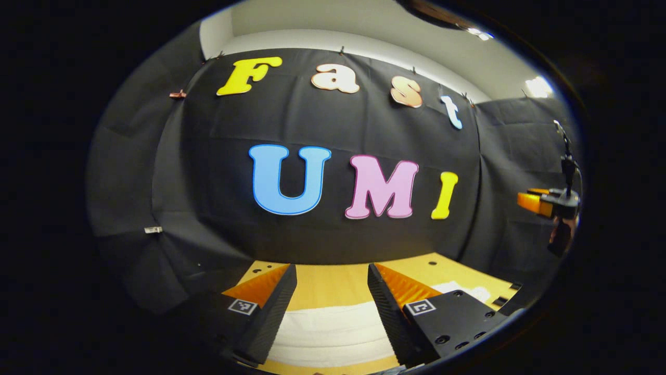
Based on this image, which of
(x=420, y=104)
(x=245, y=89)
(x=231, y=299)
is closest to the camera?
(x=231, y=299)

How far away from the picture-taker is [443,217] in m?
0.890

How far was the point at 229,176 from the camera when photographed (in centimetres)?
60.5

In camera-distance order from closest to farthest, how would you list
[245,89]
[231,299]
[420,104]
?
[231,299] → [245,89] → [420,104]

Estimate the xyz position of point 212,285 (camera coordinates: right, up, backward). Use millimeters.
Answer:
(-603, -542, -534)

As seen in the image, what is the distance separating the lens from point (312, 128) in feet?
2.143

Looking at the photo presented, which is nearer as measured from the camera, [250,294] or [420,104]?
[250,294]

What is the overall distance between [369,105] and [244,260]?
1.099 m

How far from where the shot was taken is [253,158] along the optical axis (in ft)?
2.020

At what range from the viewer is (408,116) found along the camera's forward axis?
29.19 inches

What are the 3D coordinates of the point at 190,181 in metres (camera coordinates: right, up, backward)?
(-0.661, 0.044, -0.564)

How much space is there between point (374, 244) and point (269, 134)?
2.555 ft

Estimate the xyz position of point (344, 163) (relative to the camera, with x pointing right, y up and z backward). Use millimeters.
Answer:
(49, 127, -706)

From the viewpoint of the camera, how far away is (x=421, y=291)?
8.1 cm

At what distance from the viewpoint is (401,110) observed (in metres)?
0.729

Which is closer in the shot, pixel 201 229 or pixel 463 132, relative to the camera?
pixel 201 229

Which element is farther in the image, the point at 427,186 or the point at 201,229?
the point at 427,186

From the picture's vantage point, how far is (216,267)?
0.624 metres

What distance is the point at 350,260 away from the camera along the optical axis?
0.800 metres

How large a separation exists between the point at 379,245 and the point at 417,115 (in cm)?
83.4

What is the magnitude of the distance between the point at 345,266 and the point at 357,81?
1092mm

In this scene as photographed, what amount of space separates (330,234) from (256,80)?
2.931ft

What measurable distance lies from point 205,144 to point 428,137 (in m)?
1.127
